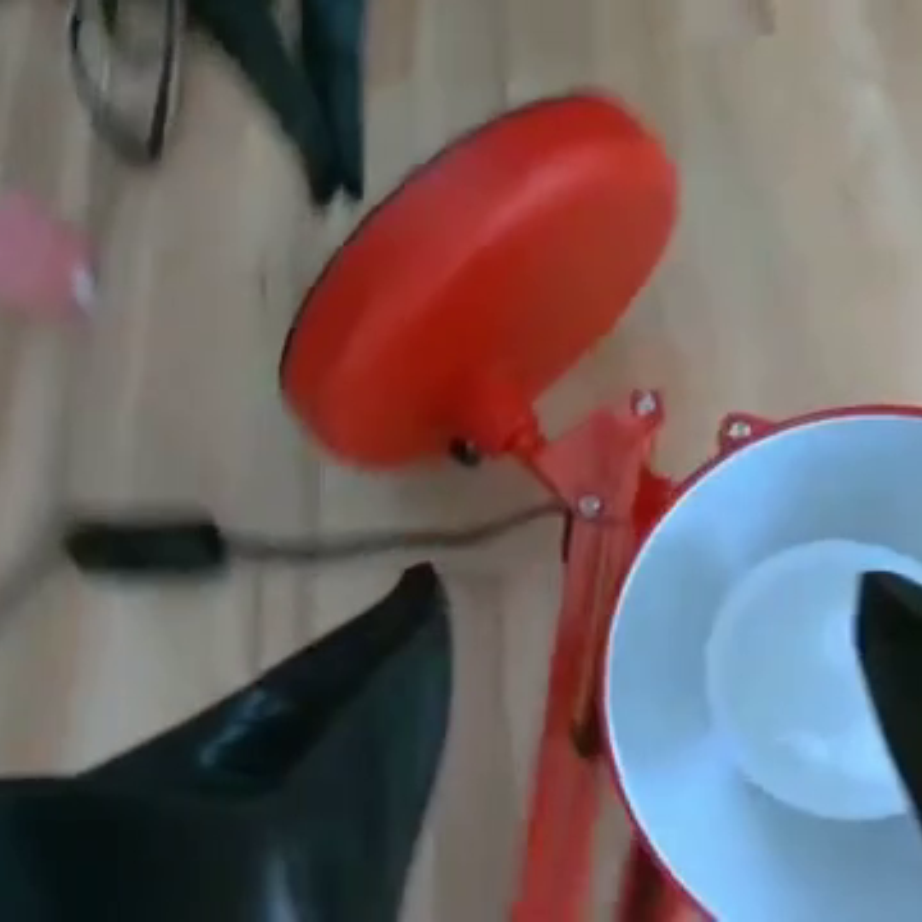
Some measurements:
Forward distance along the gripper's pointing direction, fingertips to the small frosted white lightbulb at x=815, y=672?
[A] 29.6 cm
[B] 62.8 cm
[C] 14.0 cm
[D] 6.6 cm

D

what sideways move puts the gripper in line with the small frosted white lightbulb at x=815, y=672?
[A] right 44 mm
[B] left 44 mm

A

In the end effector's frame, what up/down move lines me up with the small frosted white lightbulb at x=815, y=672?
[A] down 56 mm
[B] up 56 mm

A

